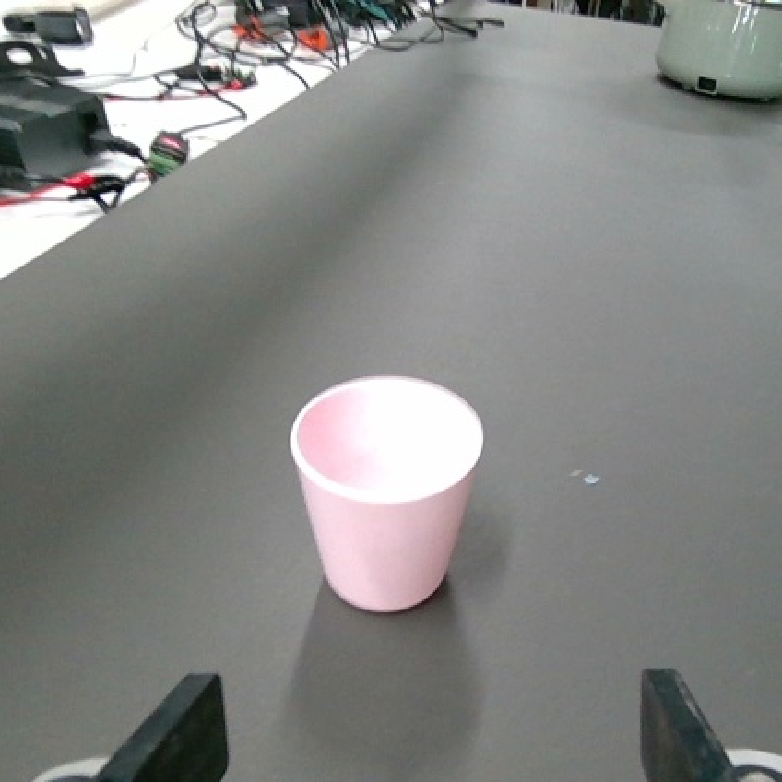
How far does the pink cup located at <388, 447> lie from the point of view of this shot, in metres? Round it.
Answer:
0.32
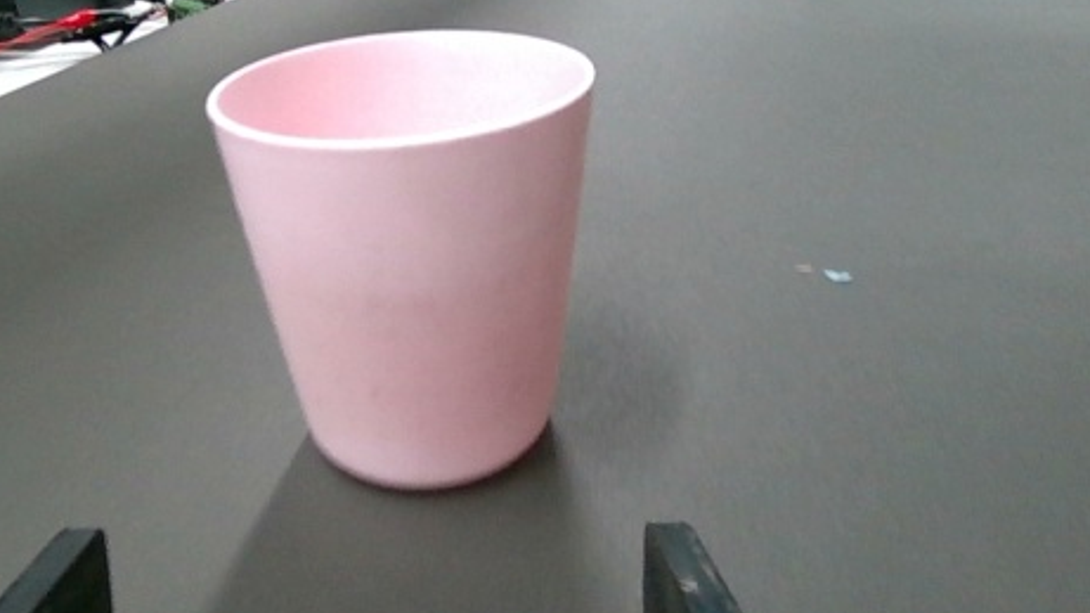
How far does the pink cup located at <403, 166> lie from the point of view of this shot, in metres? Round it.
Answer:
0.15
